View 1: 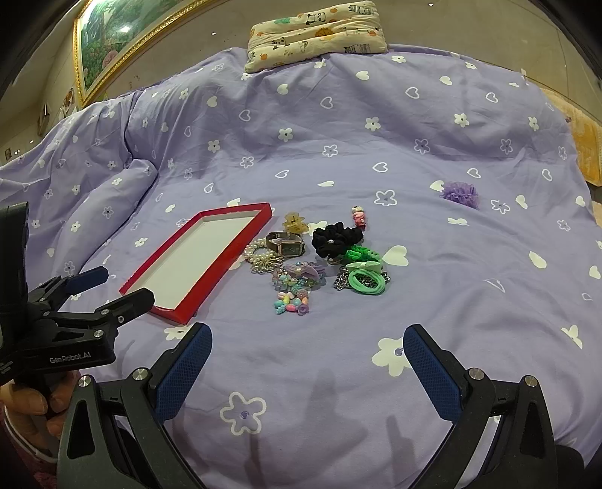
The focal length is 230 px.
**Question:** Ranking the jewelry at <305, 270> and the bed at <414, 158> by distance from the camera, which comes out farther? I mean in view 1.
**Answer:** the bed

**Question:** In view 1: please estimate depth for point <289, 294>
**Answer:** approximately 27.3 cm

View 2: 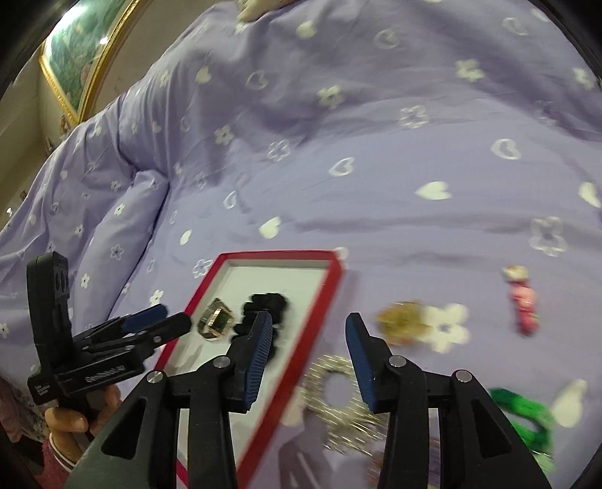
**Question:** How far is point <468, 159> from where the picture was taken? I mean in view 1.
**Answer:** approximately 43.1 cm

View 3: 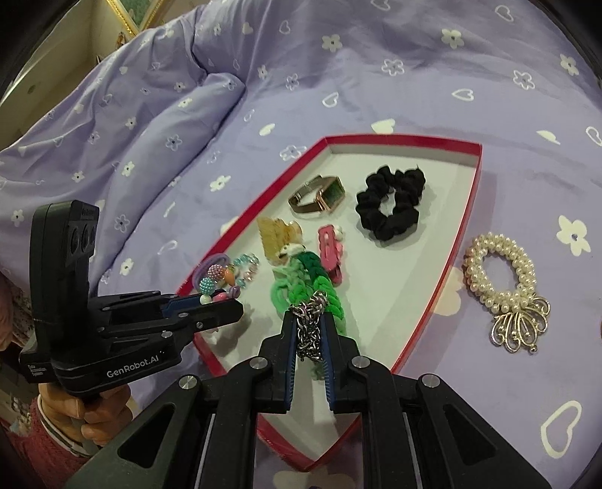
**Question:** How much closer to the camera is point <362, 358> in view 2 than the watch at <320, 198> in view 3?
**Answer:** 13.2 cm

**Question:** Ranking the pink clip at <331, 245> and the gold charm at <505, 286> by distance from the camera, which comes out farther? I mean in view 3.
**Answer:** the pink clip

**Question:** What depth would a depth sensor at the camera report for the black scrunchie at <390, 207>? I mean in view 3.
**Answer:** approximately 19.2 cm

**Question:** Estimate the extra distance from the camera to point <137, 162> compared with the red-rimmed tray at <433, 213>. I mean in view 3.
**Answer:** approximately 26.7 cm

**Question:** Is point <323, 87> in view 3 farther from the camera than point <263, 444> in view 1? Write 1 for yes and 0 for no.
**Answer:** 1

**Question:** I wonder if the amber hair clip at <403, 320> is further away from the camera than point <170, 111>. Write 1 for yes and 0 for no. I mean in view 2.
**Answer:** 0

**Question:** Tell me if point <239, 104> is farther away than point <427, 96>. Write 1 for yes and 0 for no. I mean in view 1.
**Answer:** 1

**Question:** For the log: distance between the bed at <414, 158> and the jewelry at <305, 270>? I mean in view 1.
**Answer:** approximately 42.0 cm

